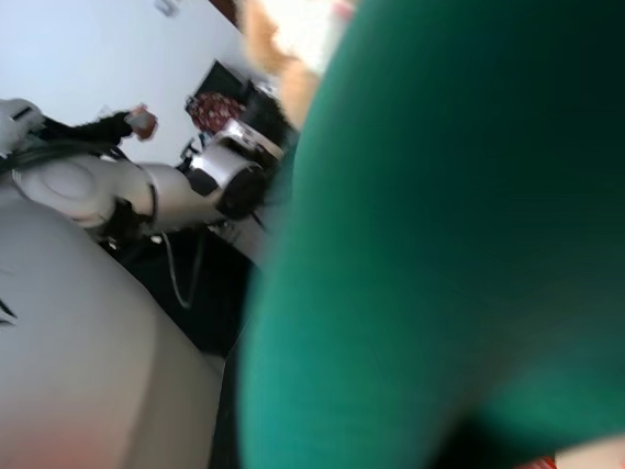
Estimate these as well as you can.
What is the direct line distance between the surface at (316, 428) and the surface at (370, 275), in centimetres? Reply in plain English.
As the crow flies, the surface at (316, 428) to the surface at (370, 275) is 2.4 centimetres.

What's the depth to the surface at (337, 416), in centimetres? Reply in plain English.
From where the picture was taken, the surface at (337, 416) is about 6.0 centimetres away.

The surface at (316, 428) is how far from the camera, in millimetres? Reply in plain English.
The surface at (316, 428) sits 62 millimetres from the camera.

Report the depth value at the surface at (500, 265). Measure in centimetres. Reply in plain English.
Along the camera's viewing axis, the surface at (500, 265) is 6.9 centimetres out.

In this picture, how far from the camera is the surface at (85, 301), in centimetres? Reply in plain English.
Seen from the camera, the surface at (85, 301) lies at a depth of 24.7 centimetres.

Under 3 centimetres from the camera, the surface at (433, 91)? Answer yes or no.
No.

